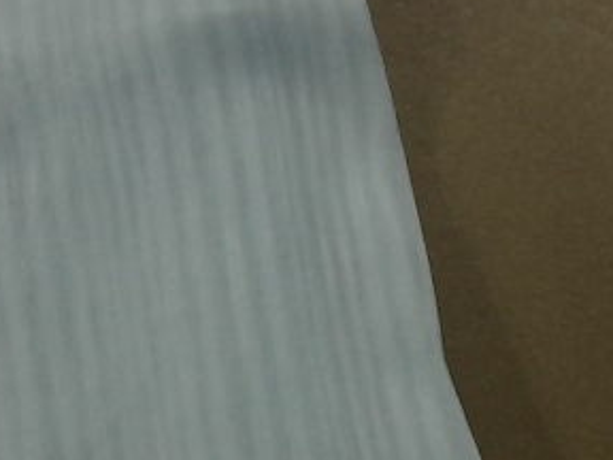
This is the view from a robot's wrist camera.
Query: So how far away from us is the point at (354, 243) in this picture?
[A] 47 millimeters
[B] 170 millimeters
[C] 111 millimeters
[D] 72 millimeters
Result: B
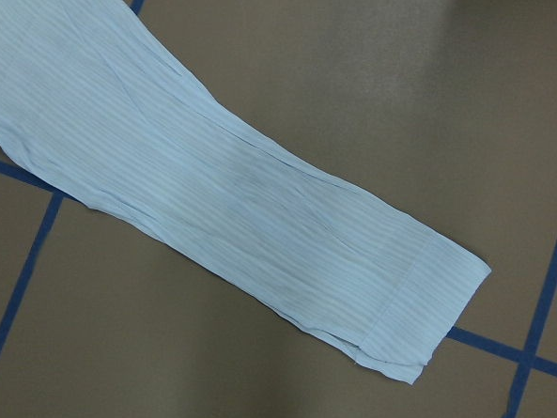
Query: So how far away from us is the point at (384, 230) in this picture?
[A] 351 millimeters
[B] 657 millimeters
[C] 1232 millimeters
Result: A
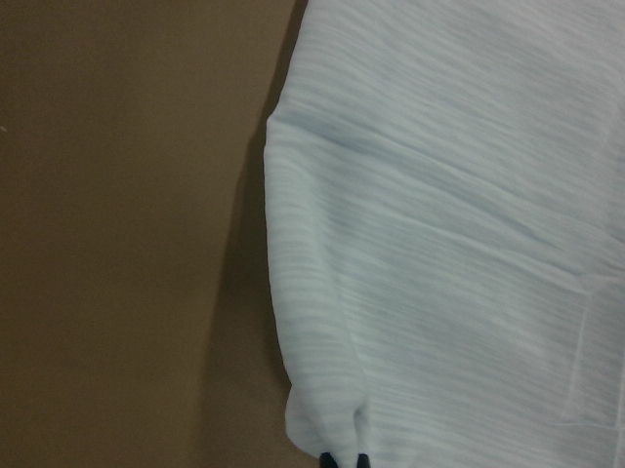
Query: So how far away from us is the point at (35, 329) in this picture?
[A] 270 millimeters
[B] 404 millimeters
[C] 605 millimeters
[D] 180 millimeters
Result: D
